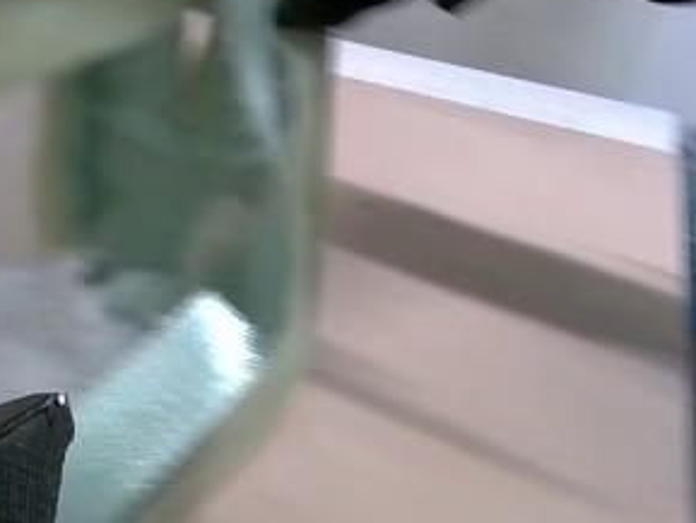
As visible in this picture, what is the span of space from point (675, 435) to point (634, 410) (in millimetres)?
16

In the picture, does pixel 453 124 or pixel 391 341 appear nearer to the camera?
pixel 391 341

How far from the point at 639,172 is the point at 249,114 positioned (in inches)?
14.77

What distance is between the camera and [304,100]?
0.271 metres

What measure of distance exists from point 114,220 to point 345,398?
94 mm

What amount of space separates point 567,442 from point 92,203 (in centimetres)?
16.7

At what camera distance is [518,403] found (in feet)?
1.060

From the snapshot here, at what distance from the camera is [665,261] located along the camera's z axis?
1.483 feet

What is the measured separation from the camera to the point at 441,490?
0.275 metres

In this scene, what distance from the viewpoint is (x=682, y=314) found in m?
0.406

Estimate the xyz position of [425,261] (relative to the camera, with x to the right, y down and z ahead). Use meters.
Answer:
(0.033, 0.000, 0.408)

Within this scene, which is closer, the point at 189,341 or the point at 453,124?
the point at 189,341

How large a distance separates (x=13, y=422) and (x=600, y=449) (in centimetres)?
25.0

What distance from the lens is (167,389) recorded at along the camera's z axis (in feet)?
0.737

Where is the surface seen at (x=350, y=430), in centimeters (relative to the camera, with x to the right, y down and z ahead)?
(0.1, 5.3, 29.4)

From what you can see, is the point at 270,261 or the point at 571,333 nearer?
the point at 270,261

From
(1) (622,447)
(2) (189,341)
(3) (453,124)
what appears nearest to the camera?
(2) (189,341)

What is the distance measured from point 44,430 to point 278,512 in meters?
0.169

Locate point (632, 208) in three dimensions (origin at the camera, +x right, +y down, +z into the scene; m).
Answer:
(0.149, -0.027, 0.506)

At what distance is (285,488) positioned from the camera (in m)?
0.265

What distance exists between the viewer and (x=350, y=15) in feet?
0.895

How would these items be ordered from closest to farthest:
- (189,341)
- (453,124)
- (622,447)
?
(189,341) < (622,447) < (453,124)

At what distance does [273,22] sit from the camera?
9.76 inches
